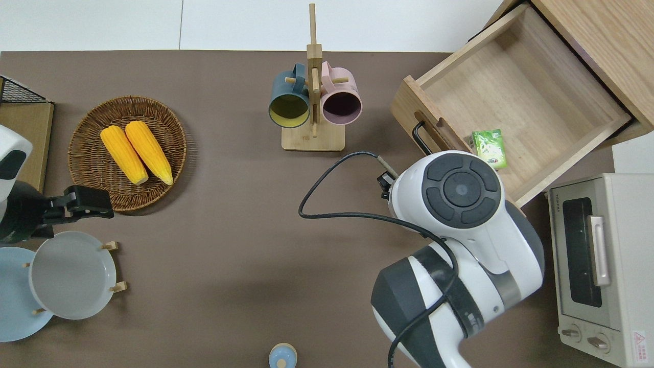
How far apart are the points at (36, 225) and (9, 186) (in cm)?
6.7
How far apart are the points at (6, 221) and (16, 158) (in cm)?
7.0
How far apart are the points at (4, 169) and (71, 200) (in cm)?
9.0
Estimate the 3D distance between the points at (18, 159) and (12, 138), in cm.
2.1
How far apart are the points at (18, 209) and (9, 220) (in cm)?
1.3
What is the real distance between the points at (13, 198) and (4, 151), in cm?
5.9
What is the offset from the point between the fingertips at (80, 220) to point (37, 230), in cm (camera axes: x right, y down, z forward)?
-3.9, 1.1, -3.0
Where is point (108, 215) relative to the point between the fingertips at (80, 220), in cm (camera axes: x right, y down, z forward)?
4.9, -0.9, -1.3
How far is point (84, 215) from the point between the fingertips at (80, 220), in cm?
7.1
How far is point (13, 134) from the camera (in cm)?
34.9
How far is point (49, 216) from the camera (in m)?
0.43
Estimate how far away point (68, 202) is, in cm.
42.4
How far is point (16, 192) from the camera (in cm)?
37.6
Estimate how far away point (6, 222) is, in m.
0.36
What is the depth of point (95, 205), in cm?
44.8
